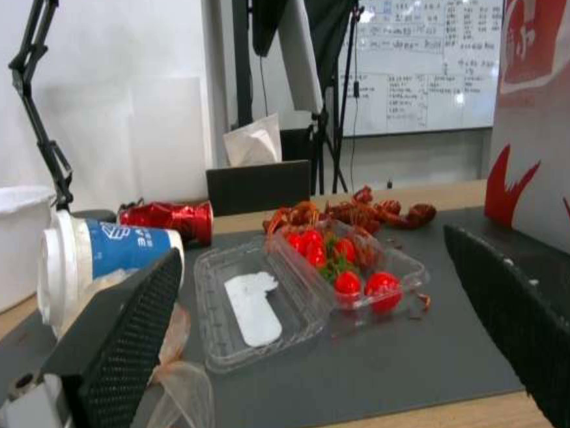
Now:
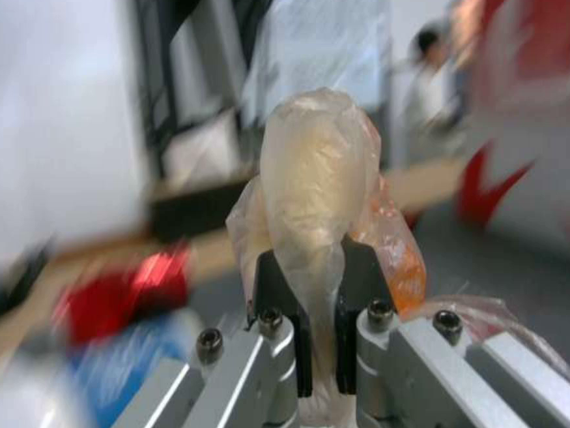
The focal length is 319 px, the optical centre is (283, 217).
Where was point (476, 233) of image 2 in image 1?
[491, 230]
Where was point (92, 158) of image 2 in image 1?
[173, 142]
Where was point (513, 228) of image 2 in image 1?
[530, 226]
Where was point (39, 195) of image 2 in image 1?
[138, 166]
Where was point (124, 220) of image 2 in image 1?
[192, 193]
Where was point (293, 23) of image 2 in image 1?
[391, 47]
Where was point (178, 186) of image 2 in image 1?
[230, 167]
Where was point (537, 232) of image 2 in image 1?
[551, 230]
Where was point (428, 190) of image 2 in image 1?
[474, 198]
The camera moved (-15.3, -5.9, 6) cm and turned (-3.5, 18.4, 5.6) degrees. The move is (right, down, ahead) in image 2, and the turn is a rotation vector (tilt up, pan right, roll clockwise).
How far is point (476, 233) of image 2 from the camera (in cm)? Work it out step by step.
Same point in image 1: (491, 230)
Lens distortion: small
Without the rotation = (491, 230) rotated by (3.5, -18.4, -5.6) degrees = (366, 197)
Parallax in x = 366 - 476 = -110 px
Pixels from centre = 366 - 283 = 83 px
Depth = (focal length * move right - pixels from centre * move ahead) / parallax = (319 * (-15.3) - 83 * 6) / (-110) = (-4880.7 - 498) / (-110) = -5378.7 / (-110) = 48.9 cm
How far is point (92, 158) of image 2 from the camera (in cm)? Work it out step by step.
Same point in image 1: (173, 142)
Lens distortion: small, but non-square pixels can throw off triangulation
Estimated depth ~ 53.5 cm
